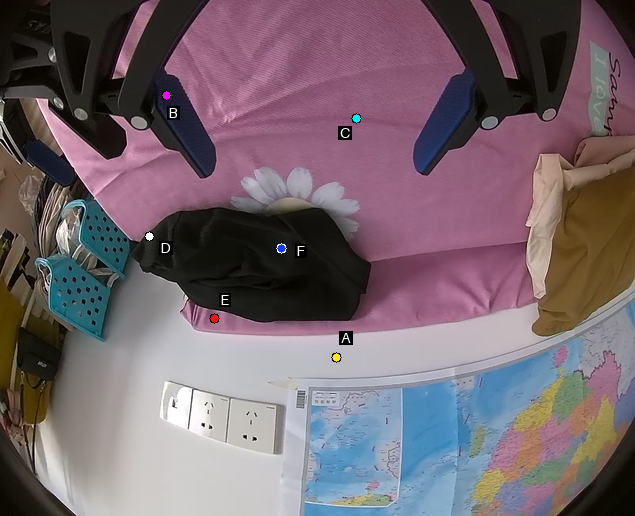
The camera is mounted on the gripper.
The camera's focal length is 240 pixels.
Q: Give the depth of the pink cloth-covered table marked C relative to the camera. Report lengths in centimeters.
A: Approximately 18.8 centimeters.
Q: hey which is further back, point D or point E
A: That's point E.
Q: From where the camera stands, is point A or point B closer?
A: Point B is closer.
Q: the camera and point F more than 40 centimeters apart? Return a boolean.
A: false
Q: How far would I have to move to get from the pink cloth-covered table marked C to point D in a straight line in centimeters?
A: Estimated: 31.5 centimeters.
